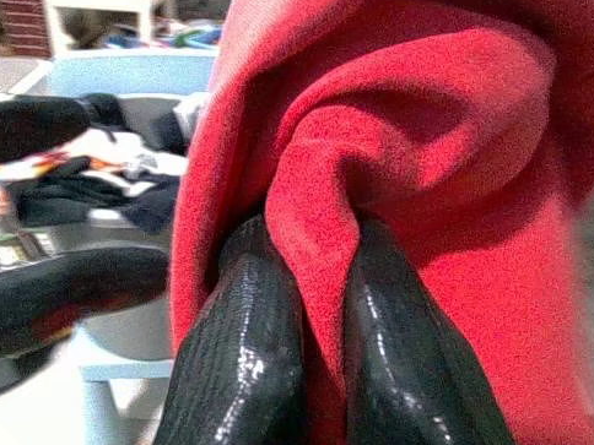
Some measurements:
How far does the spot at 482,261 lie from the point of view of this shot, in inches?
4.3 inches.

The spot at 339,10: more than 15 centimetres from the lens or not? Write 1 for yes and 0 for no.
0

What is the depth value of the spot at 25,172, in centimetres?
52.5 centimetres.

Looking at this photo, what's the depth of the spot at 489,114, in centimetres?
8.4 centimetres.

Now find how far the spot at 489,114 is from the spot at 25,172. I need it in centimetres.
55.3 centimetres.

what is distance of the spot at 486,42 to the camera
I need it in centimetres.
8.8 centimetres.

